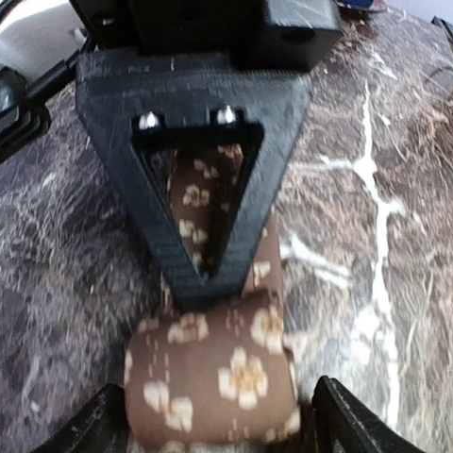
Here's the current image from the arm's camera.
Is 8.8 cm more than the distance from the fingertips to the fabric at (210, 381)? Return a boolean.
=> true
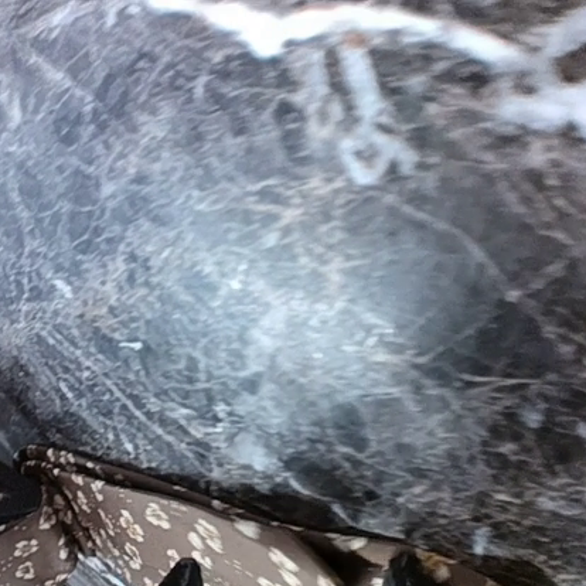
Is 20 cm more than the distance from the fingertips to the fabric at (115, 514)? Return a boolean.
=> true
